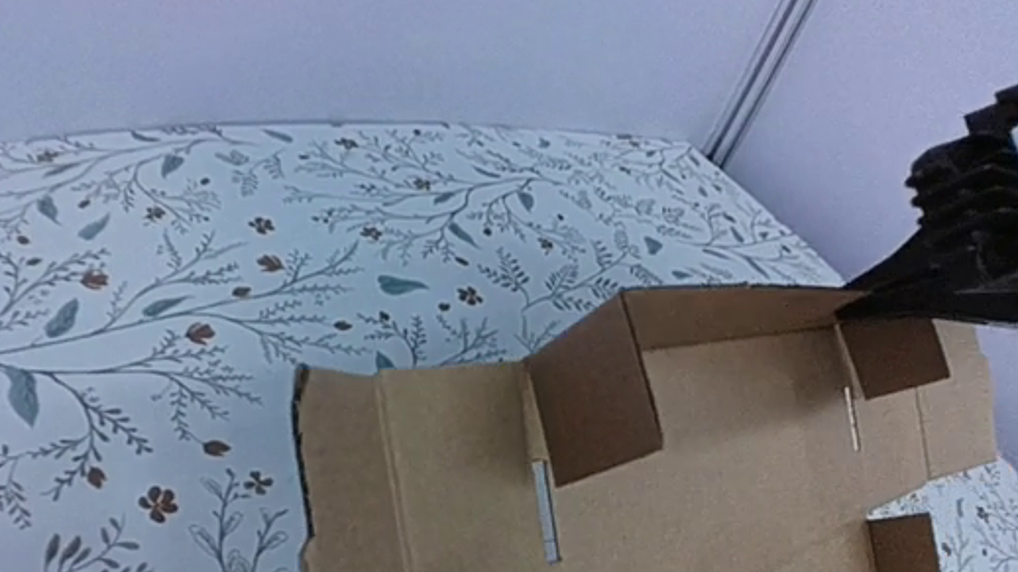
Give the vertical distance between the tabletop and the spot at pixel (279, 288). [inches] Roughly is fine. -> 0
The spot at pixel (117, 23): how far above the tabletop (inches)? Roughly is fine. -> 3
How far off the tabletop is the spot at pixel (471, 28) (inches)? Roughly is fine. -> 4
